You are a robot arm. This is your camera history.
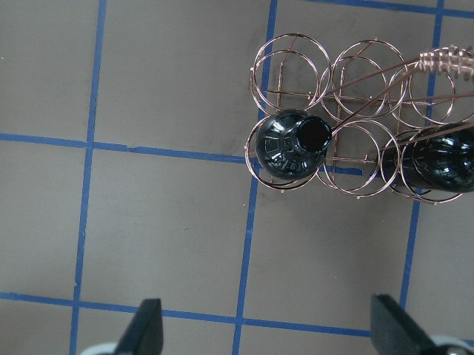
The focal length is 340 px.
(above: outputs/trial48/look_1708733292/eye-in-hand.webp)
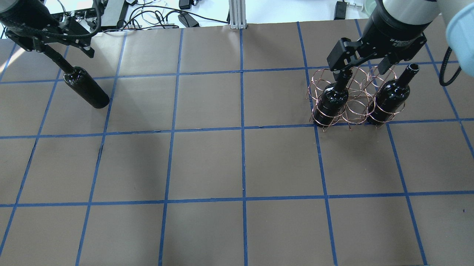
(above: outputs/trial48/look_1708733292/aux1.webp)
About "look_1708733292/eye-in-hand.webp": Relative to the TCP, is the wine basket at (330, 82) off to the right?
Yes.

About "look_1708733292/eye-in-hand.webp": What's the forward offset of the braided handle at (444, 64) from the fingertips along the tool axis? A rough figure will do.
3 cm.

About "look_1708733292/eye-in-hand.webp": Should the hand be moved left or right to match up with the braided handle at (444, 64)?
Right.

